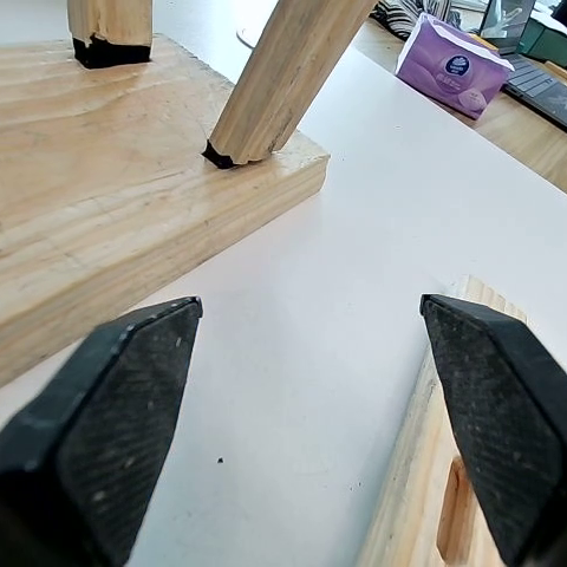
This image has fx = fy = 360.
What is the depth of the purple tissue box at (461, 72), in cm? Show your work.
Physical span ≈ 12.4 cm
Endpoints: (405, 44), (497, 90)
Span in pixels = √((497 − 405)² + (90 − 44)²) = 103 px
Distance = focal length × physical span / span in pixels = 360 × 12.4 / 103 = 43.3 cm
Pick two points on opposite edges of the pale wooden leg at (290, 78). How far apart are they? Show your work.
Physical span ≈ 3.1 cm
Endpoints: (252, 54), (315, 95)
Span in pixels = √((315 − 252)² + (95 − 54)²) = 75 px
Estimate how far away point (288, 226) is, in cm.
19.3
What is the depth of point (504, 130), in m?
0.49
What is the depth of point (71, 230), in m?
0.12
